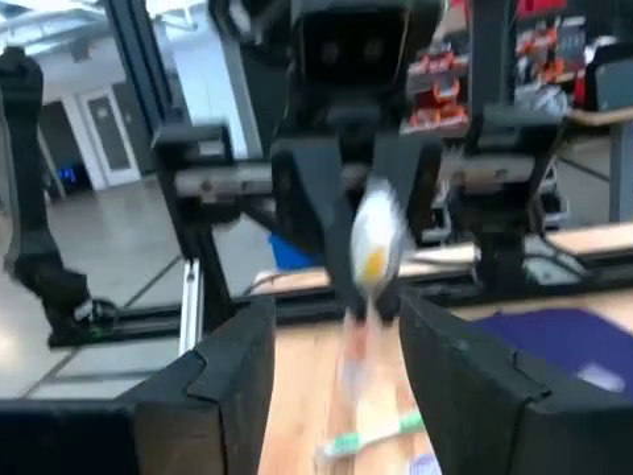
Operator: vertical offset, wrist-cam image, gripper line to the toothbrush at (347, 443)
Use m.
Robot: Down by 0.227 meters.
Operator: Where does the toothbrush at (347, 443) sit, left or right, with respect to the gripper?
Robot: Right.
Operator: How far back from the lens is the toothbrush at (347, 443) in m?
Robot: 0.350 meters.
